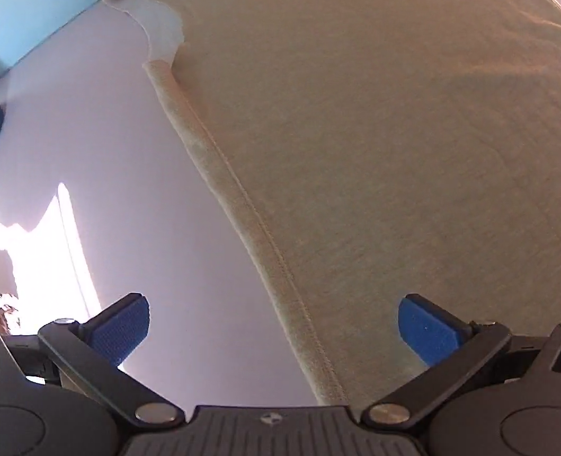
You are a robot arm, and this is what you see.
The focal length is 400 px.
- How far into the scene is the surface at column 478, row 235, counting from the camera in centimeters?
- 17.6 centimeters.
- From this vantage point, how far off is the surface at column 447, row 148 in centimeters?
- 19.6 centimeters.
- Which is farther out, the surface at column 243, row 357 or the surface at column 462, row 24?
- The surface at column 462, row 24.
